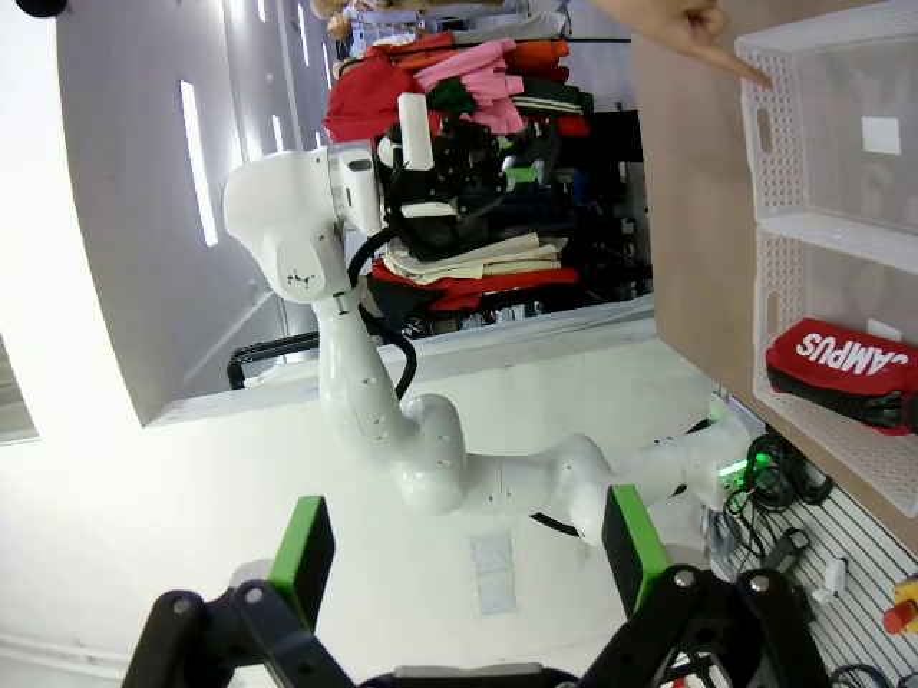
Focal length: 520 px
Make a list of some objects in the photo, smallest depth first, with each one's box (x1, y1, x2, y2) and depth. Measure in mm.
white plastic basket: [737, 0, 918, 516]; 426 mm
red cloth: [766, 318, 918, 401]; 477 mm
pink cloth: [415, 39, 524, 135]; 1605 mm
red cloth: [323, 57, 440, 143]; 1637 mm
beige folded cloth: [384, 232, 567, 285]; 1990 mm
red cloth: [373, 259, 579, 311]; 2147 mm

